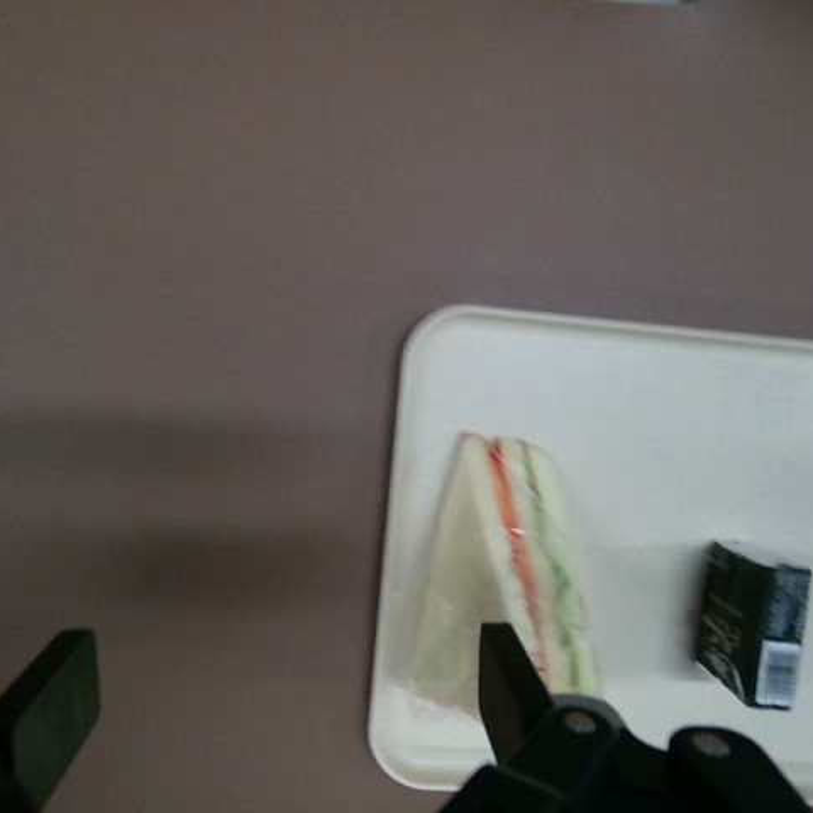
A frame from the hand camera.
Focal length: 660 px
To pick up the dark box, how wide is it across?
54 millimeters
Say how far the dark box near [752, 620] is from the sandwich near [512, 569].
131 millimeters
